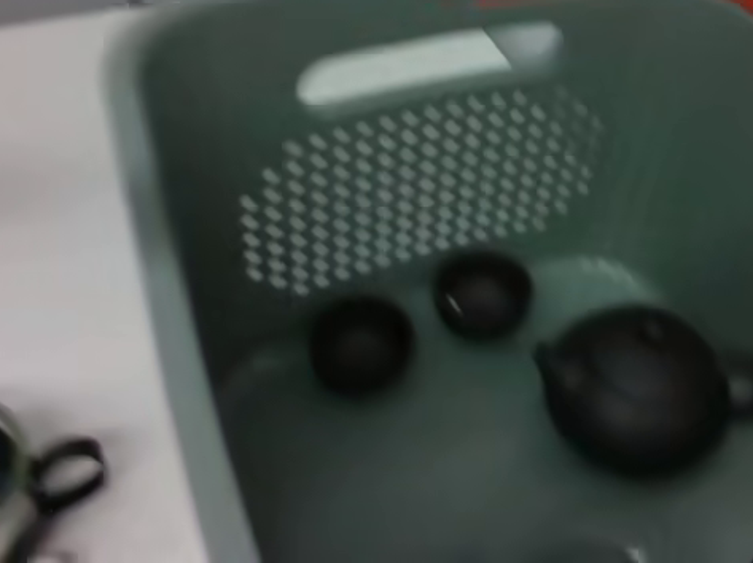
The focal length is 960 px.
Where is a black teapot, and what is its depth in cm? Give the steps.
Location: (637, 390)
Edge pixels: (615, 309), (702, 455)
Apparent size = √((702 - 615)² + (455 - 309)²) = 170 px
Real size ≈ 7.2 cm
Depth = focal length × real size / apparent size = 960 × 7.2 / 170 = 40.7 cm
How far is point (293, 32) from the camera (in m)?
0.337
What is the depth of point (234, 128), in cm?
34.9
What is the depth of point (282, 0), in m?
0.329
